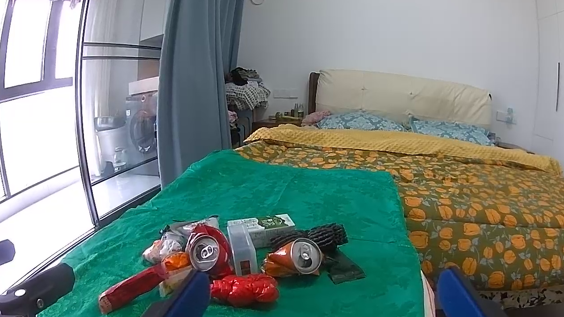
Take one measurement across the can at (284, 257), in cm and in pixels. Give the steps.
True span ~ 8.8 cm
Endpoints: (264, 259), (322, 255)
Span in pixels = sqrt((322 - 264)**2 + (259 - 255)**2) = 58 px
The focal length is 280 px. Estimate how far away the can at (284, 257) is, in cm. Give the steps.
Distance = focal length * true span / span in pixels = 280 * 8.8 / 58 = 42.5 cm
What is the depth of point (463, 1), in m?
1.921
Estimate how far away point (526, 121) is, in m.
2.202
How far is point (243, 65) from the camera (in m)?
2.609
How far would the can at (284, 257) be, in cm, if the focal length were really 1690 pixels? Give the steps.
Distance = focal length * true span / span in pixels = 1690 * 8.8 / 58 = 256.4 cm
